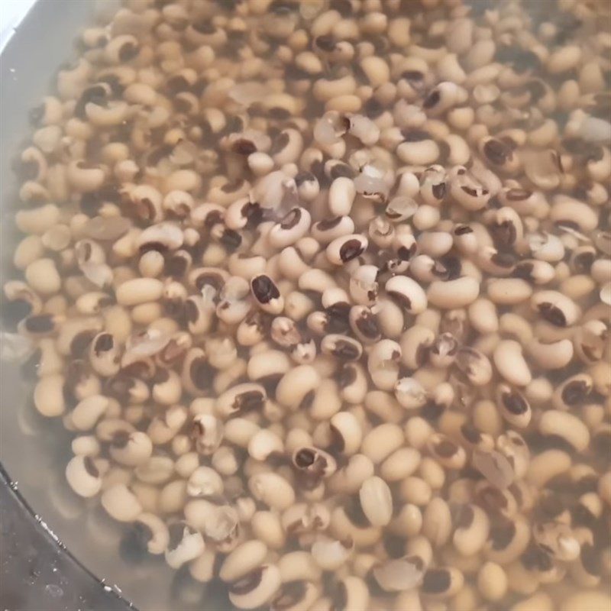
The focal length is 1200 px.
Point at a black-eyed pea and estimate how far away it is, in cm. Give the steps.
Position in the image: (470, 528)
Edge pixels: (469, 555), (470, 504)
Span in the image = √((470 - 469)² + (555 - 504)²) = 51 px
Physical span ≈ 1.0 cm
Distance from the camera = focal length · physical span / span in the image = 1200 · 1.0 / 51 = 23.5 cm
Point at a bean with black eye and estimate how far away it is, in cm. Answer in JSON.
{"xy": [341, 347], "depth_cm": 25.7}
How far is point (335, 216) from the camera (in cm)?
27.3
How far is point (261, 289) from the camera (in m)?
0.260
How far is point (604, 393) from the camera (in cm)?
25.7
